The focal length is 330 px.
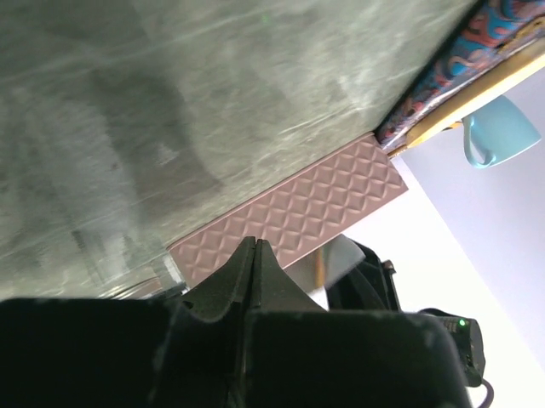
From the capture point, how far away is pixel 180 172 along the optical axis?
11.0cm

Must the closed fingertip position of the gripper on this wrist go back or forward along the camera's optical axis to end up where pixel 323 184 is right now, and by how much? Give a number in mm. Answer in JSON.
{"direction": "forward", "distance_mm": 67}

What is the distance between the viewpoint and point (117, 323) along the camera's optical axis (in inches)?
1.27

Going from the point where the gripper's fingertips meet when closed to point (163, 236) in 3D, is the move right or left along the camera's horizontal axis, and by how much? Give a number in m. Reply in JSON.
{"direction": "left", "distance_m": 0.054}

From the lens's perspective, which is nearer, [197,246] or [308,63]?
[308,63]

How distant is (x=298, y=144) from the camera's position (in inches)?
6.30

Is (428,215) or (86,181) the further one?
(428,215)

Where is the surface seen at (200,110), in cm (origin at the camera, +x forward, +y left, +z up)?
(7.9, 1.7, 2.3)

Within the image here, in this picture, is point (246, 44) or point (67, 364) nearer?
point (67, 364)

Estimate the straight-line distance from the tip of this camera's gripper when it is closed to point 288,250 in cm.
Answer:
5.9

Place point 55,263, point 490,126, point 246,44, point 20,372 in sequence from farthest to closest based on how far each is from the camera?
point 490,126, point 55,263, point 246,44, point 20,372

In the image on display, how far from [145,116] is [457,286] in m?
1.150

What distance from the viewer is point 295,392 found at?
0.029 metres

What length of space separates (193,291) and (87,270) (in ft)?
0.344

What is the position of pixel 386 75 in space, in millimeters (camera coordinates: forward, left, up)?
(134, -46, 53)

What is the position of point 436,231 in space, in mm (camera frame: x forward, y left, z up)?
(1035, -516, -80)

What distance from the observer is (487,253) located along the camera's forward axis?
0.920 m

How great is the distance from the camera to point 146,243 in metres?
0.176

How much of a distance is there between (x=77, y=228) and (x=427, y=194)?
110.3 cm

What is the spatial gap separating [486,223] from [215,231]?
885mm

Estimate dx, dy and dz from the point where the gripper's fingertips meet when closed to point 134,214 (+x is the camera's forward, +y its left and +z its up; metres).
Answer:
(-0.026, 0.045, 0.015)

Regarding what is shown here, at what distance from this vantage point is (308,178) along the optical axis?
8.58 inches

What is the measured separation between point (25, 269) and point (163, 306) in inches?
4.39

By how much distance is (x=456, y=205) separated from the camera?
949mm

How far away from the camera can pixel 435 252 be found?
1029 millimetres

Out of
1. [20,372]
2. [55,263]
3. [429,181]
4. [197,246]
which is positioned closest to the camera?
[20,372]

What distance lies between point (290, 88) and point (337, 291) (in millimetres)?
301
